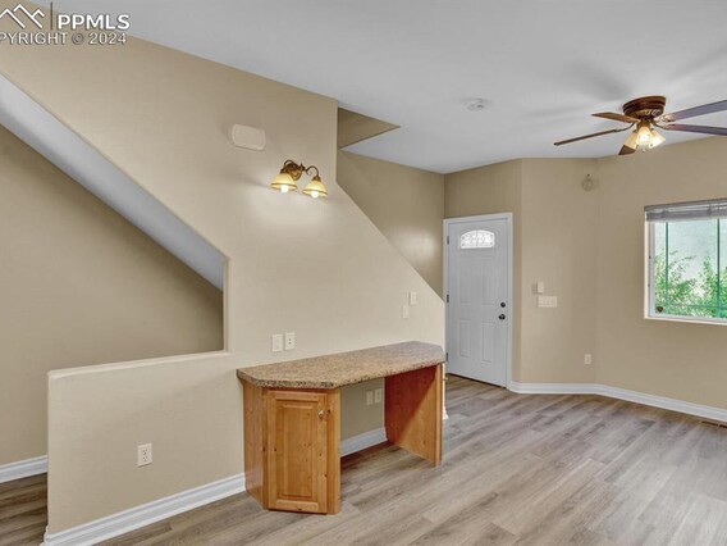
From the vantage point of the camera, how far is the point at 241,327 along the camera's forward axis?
105 inches

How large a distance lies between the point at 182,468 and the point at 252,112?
2.29 metres

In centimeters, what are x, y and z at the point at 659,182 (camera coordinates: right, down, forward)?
(311, -95, 417)

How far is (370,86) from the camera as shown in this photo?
2.93m

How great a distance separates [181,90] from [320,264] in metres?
1.41

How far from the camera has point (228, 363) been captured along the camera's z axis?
2.63 m

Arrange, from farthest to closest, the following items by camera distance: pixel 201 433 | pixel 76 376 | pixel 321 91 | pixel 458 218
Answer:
1. pixel 458 218
2. pixel 321 91
3. pixel 201 433
4. pixel 76 376

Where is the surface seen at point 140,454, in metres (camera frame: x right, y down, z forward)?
(-1.26, 1.02, 2.35)

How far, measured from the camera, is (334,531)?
2304 millimetres

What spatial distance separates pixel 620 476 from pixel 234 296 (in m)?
2.95

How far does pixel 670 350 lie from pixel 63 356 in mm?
5458

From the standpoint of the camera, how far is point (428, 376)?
3.10 meters

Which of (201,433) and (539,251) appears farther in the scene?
(539,251)

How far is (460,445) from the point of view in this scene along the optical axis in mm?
3364

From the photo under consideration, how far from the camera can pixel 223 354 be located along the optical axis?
2.62 m

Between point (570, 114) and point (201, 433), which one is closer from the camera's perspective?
point (201, 433)

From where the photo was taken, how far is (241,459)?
2712 mm

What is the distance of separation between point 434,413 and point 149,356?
7.48ft

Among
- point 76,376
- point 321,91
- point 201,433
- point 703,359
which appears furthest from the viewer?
point 703,359

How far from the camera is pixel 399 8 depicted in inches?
80.2

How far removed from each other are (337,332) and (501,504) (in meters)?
1.59

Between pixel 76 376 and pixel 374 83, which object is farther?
pixel 374 83

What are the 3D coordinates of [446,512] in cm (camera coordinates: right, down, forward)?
(50, 145, 246)
